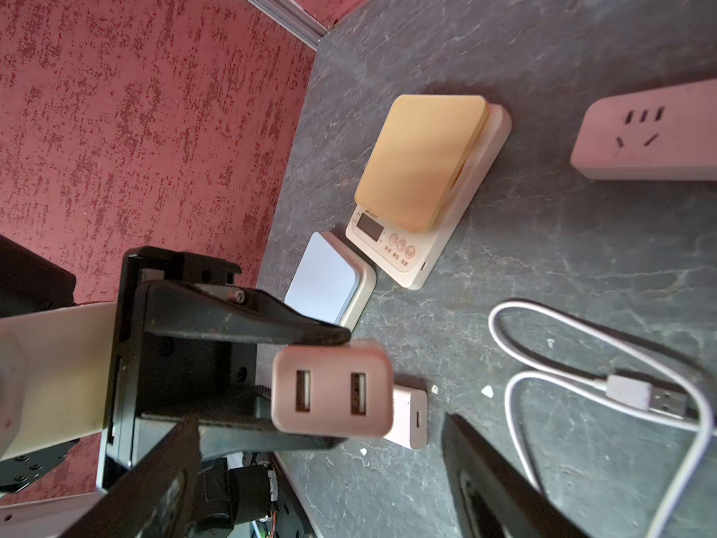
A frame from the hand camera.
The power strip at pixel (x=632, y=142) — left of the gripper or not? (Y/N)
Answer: N
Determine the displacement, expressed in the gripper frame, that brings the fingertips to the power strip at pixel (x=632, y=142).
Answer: It's 18.7 centimetres right, 6.8 centimetres up and 13.0 centimetres forward in the gripper's frame.
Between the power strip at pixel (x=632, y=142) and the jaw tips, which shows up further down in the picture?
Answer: In the picture, the jaw tips appear further down.
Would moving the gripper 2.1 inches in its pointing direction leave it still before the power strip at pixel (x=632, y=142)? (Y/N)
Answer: Y
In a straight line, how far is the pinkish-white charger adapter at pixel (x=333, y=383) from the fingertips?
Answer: 1.6 centimetres, roughly.
